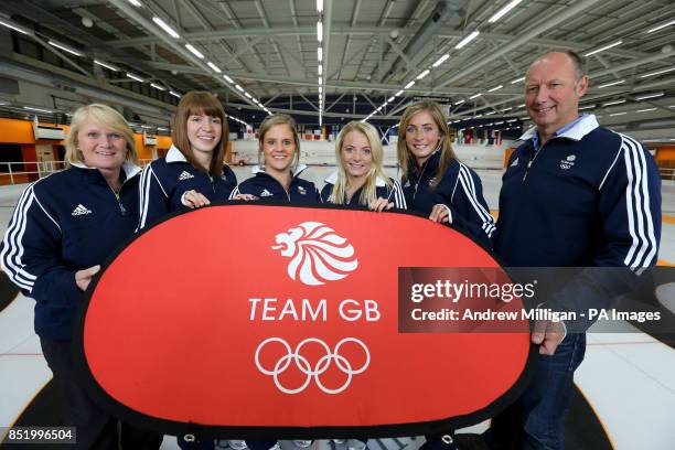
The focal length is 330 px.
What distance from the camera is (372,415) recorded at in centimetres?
88

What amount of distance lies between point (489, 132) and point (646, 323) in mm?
26104

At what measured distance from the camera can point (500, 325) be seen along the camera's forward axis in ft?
3.36

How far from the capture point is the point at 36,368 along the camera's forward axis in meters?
2.07

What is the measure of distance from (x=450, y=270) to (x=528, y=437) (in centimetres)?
79

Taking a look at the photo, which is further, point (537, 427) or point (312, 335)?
point (537, 427)

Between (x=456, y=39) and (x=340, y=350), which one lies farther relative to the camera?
(x=456, y=39)

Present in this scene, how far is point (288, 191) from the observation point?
1776 millimetres

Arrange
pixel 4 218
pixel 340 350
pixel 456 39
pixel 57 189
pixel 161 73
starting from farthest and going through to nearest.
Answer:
pixel 161 73 > pixel 456 39 > pixel 4 218 > pixel 57 189 > pixel 340 350

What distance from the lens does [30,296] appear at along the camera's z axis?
45.9 inches

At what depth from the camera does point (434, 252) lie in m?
1.16

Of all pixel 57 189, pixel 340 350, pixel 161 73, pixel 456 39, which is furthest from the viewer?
pixel 161 73

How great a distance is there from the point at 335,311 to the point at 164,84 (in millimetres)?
16505

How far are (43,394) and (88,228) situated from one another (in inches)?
53.7

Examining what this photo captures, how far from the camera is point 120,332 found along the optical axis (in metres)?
0.95

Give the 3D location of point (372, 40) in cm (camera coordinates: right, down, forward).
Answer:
(114, -606, 1066)

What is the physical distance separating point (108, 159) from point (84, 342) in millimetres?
719

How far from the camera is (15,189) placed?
10141 millimetres

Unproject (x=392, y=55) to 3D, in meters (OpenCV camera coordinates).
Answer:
(2.11, -6.53, 12.54)

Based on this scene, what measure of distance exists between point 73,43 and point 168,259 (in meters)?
13.0

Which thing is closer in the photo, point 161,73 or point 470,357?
point 470,357

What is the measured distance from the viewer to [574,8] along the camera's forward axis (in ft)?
18.7

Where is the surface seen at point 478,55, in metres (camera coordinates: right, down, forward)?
(5.05, -6.08, 11.67)
